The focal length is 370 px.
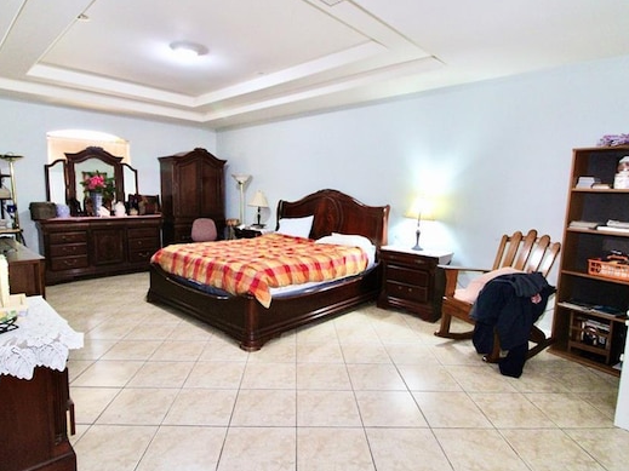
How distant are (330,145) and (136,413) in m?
4.09

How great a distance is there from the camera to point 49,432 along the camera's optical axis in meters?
1.74

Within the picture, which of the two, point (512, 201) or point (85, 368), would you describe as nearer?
point (85, 368)

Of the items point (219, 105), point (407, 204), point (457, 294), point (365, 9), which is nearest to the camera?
point (365, 9)

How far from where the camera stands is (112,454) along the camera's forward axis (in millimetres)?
1963

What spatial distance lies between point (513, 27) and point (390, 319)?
2862mm

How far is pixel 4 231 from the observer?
4328 millimetres

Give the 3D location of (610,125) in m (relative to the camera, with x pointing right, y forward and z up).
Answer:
(2.52, 3.19, 0.94)

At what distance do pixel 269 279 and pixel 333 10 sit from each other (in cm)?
215

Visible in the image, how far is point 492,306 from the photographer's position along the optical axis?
284 centimetres

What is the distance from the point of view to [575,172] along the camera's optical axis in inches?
122

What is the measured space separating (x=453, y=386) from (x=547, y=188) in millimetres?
2137

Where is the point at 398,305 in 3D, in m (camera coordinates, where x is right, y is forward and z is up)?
(0.96, 4.27, -0.80)

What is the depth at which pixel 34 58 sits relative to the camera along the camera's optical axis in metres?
3.52

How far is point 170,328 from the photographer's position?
12.0 feet

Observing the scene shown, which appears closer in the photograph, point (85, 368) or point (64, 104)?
point (85, 368)

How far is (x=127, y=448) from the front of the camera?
2009 mm

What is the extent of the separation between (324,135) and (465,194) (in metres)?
2.24

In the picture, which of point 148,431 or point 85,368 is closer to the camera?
point 148,431

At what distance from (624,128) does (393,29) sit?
2.12 metres

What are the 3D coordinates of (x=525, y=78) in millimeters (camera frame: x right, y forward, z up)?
(2048, 3622, 1533)

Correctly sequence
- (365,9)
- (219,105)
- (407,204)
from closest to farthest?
1. (365,9)
2. (407,204)
3. (219,105)

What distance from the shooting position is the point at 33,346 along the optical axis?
1.64 meters
